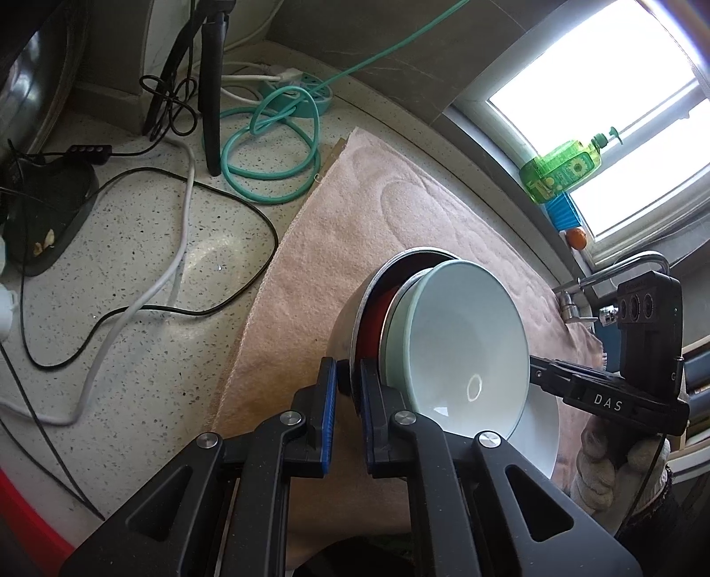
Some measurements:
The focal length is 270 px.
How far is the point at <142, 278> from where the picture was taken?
0.18 metres

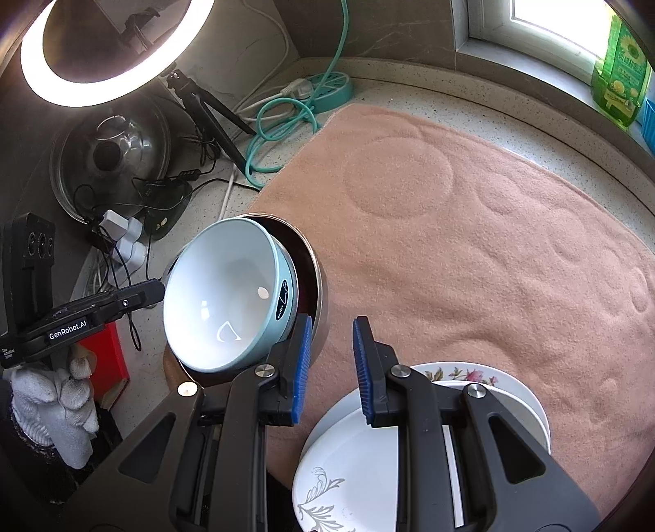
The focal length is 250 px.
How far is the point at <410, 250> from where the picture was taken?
0.22 metres

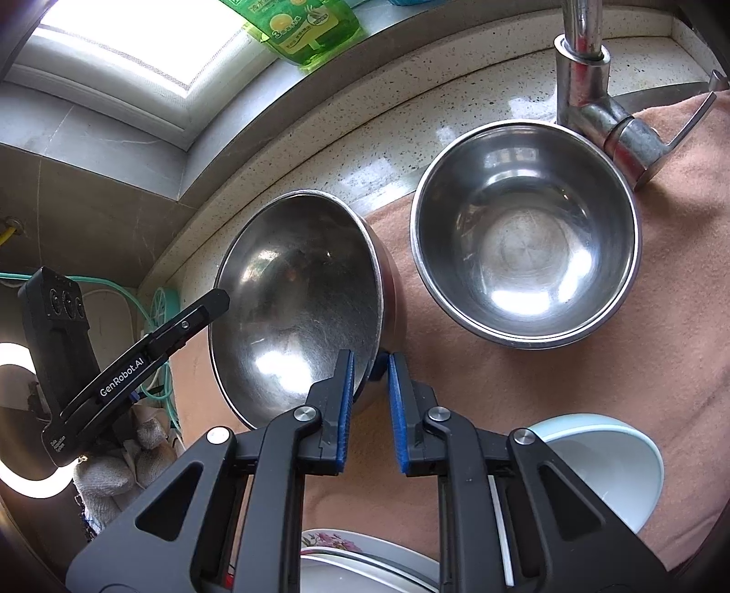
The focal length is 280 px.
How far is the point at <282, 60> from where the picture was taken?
0.25 metres

